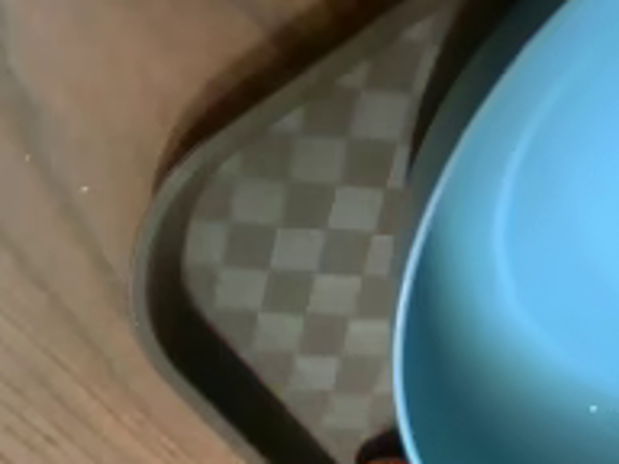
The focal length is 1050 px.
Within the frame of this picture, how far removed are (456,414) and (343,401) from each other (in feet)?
0.130

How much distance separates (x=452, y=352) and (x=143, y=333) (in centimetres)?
7.7

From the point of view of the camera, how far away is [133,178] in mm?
241

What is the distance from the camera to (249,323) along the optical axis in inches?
10.59

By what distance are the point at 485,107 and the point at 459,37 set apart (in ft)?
0.108

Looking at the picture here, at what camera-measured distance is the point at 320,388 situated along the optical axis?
0.285 meters

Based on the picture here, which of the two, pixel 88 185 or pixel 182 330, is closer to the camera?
pixel 88 185

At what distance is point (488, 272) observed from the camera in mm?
269

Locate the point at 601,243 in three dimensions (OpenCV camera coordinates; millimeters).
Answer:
(74, 3, 277)

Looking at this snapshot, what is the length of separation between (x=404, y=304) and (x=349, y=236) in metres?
0.049

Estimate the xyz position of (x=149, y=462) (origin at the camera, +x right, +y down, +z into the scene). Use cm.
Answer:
(-4.4, 6.3, 28.5)

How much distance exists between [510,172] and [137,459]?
4.91 inches

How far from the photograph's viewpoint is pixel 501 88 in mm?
218

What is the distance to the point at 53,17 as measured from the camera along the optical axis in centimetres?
21.7

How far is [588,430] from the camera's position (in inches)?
11.65

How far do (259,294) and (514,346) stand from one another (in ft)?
0.230

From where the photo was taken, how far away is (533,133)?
253 millimetres

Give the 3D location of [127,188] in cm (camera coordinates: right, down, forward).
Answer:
(-4.3, -1.0, 24.1)

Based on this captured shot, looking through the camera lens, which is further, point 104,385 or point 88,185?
point 104,385

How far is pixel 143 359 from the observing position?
26.6 cm
